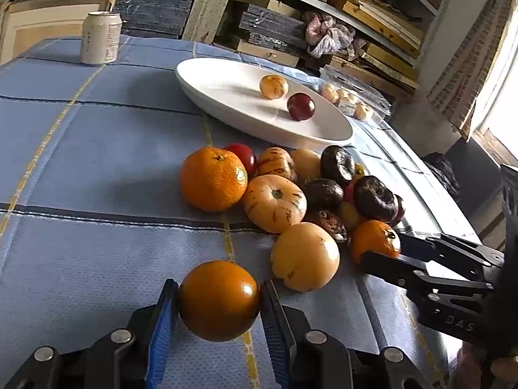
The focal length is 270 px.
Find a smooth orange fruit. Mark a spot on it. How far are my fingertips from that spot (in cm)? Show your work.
Where the fingertips would meet: pixel (219, 288), depth ≈ 13.1 cm
Smooth orange fruit: pixel (218, 308), depth ≈ 10.5 cm
Ahead = object depth − fingertip depth = 10.5 − 13.1 = -2.6 cm
Right of the fingertips ≈ 0.0 cm
Down from the fingertips ≈ 0.1 cm
Straight-line distance = √(ahead² + right² + down²) = √((-2.6)² + 0.0² + 0.1²) = 2.6 cm
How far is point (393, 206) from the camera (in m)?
0.200
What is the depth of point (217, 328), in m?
0.107
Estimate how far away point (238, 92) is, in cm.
36.8
